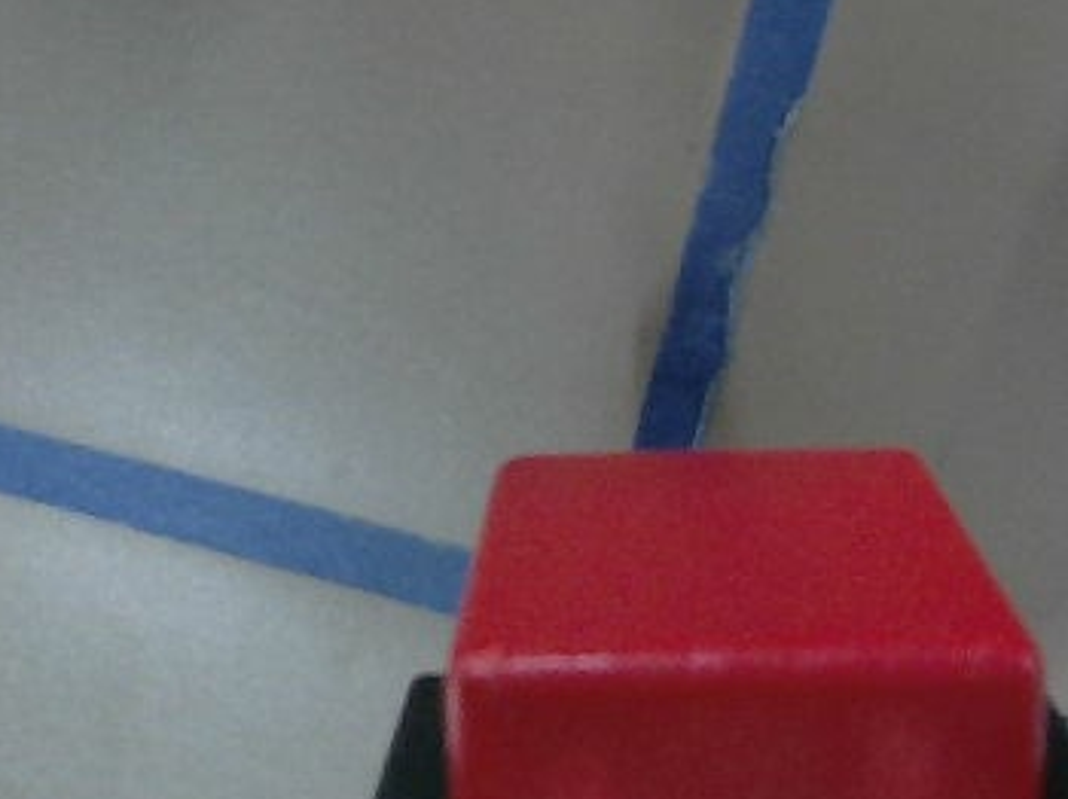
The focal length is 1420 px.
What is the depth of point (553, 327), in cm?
18.6
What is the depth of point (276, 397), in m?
0.19
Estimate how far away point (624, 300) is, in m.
0.18
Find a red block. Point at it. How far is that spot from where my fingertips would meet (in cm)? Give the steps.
Where the fingertips would meet: at (717, 745), depth ≈ 16.0 cm
Red block: at (746, 724), depth ≈ 11.6 cm
Ahead = object depth − fingertip depth = 11.6 − 16.0 = -4.4 cm
Right of the fingertips ≈ -0.1 cm
Down from the fingertips ≈ -1.8 cm
Total distance = √(ahead² + right² + down²) = √((-4.4)² + (-0.1)² + (-1.8)²) = 4.8 cm
